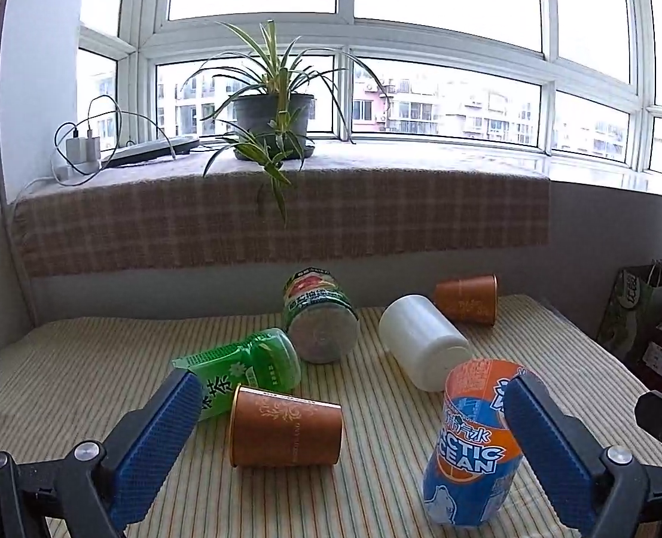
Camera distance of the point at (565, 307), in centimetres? ~69.5 centimetres.
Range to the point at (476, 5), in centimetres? ~114.3 centimetres.
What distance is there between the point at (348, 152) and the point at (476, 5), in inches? ~43.6 inches.
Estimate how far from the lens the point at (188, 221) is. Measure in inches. ~19.6 inches.
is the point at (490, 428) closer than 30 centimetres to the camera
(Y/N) Y.
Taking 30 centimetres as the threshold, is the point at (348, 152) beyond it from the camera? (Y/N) Y.
